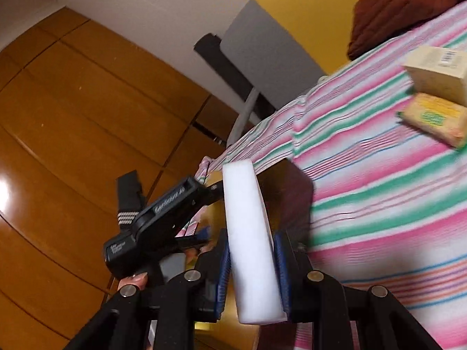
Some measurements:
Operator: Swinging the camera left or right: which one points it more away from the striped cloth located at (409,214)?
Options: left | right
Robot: left
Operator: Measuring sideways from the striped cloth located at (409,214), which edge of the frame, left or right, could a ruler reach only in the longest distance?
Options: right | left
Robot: left
